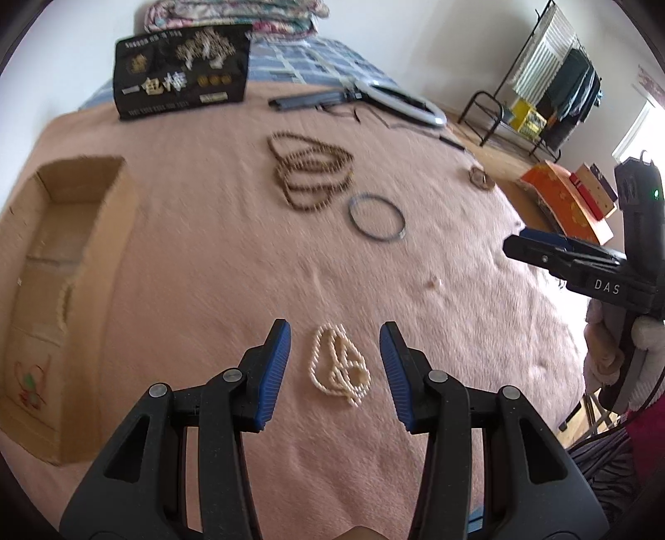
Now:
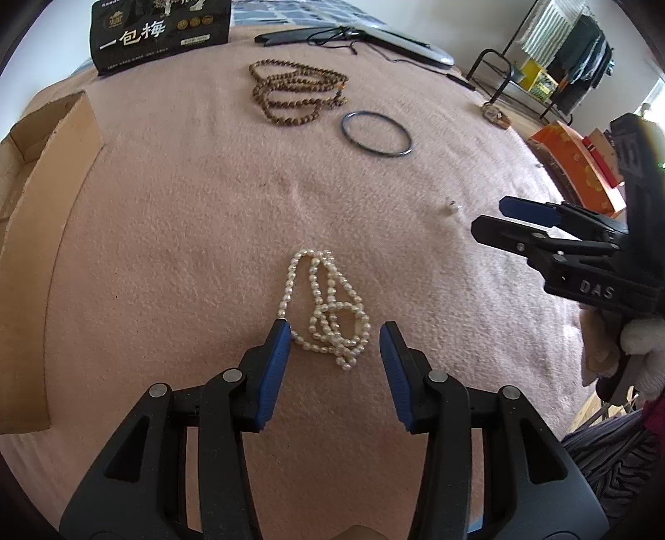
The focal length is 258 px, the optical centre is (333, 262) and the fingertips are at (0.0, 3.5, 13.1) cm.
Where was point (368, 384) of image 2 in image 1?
[368, 416]
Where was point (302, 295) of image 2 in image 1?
[324, 357]
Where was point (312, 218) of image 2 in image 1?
[329, 300]
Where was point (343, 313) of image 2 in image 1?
[352, 369]
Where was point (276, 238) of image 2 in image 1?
[304, 315]
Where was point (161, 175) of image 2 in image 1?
[204, 253]
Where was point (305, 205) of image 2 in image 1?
[324, 289]
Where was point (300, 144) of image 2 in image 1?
[317, 231]
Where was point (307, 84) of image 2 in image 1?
[319, 166]
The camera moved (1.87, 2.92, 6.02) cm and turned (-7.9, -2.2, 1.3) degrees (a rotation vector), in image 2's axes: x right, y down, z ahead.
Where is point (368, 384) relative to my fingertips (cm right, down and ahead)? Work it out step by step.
Same point in image 1: (368, 416)
Lens distortion: too large to triangulate
Depth by eye ~ 12.6 cm
Right of the camera ~ 1.9 cm
Down from the camera ~ 6.6 cm
Offset = (right, down, depth) - fingertips = (1.9, 6.6, 12.6) - (0.0, 3.5, 13.1) = (1.9, 3.1, -0.5) cm
Would the fingertips close on that exact spot? no
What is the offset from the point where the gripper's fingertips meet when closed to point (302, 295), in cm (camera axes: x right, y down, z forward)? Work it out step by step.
Same point in image 1: (324, 357)
Lens distortion: small
Without the rotation = (324, 357) rotated by (7.9, 2.2, -1.3) degrees = (336, 318)
Shift in x = 336 - 302 = 34 px
Pixels from centre = 336 - 333 = 3 px
Depth = (focal length * move right - pixels from centre * move ahead) / shift = (258 * 1.87 - 3 * 6.02) / 34 = (482.46 - 18.06) / 34 = 464.4 / 34 = 13.7 cm
Right of the camera = (x - centre x) * depth / focal length = (302 - 333) * 13.7 / 258 = -1.6 cm
Down from the camera = (y - centre y) * depth / focal length = (295 - 262) * 13.7 / 258 = 1.8 cm
Offset = (right, down, depth) - fingertips = (-1.6, 1.8, 13.7) - (0.0, 3.5, 13.1) = (-1.6, -1.7, 0.6) cm
Would the fingertips close on that exact spot? maybe
